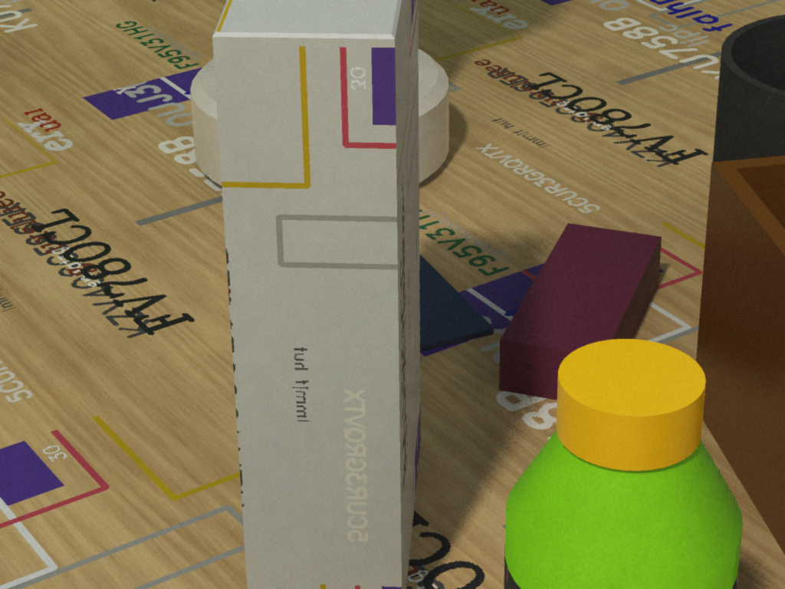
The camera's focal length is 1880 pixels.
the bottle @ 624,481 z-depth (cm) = 38
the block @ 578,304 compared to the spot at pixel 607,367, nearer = spot at pixel 607,367
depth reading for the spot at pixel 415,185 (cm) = 50
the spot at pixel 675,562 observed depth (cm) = 38
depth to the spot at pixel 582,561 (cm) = 38
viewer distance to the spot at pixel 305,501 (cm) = 47
